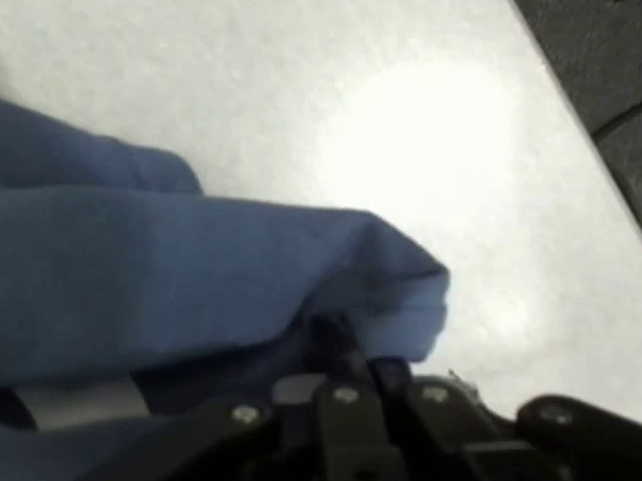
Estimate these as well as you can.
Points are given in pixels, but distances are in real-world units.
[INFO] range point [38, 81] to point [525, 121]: 13.3 centimeters
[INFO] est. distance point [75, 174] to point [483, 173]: 11.3 centimeters
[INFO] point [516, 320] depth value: 22.3 centimeters
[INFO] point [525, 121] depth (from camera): 21.6 centimeters
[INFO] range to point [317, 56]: 19.6 centimeters
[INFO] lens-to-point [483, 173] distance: 21.4 centimeters
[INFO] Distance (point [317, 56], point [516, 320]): 9.6 centimeters
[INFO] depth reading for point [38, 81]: 17.6 centimeters
